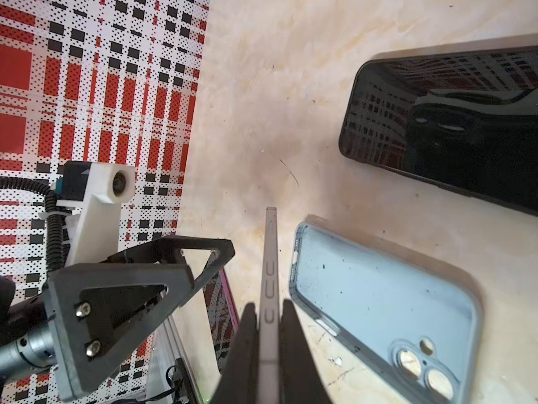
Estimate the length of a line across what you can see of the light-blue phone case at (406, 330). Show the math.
Real size ≈ 15.3 cm
Edges: (289, 281), (475, 359)
Apparent size = sqrt((475 - 289)^2 + (359 - 281)^2) = 202 px
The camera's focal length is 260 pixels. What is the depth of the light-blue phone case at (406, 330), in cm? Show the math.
Depth = focal length * real size / apparent size = 260 * 15.3 / 202 = 19.7 cm
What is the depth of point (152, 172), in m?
0.642
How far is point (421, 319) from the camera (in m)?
0.166
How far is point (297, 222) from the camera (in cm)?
27.1
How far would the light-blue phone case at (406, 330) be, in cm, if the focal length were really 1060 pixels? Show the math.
Depth = focal length * real size / apparent size = 1060 * 15.3 / 202 = 80.3 cm
